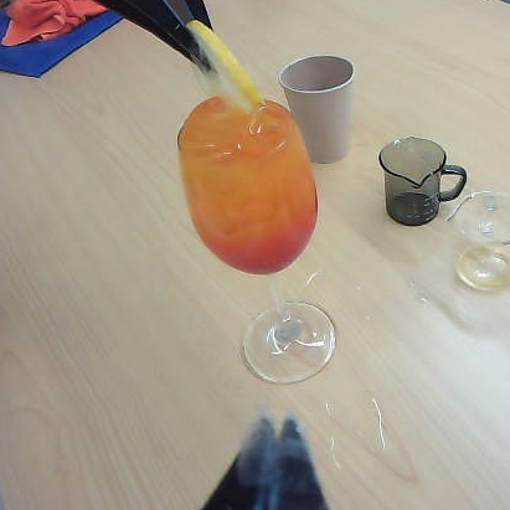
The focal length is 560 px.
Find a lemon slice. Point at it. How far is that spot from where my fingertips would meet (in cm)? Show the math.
Where the fingertips would meet: pixel (279, 430), depth ≈ 9.6 cm
Lemon slice: pixel (232, 78), depth ≈ 30.5 cm
Ahead = object depth - fingertip depth = 30.5 - 9.6 = 20.9 cm
Right of the fingertips ≈ -4.5 cm
Down from the fingertips ≈ -10.8 cm
Total distance = sqrt(ahead^2 + right^2 + down^2) = sqrt(20.9^2 + (-4.5)^2 + (-10.8)^2) = 24.0 cm
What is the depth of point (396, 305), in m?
0.46
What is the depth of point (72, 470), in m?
0.39
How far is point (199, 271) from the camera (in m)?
0.51
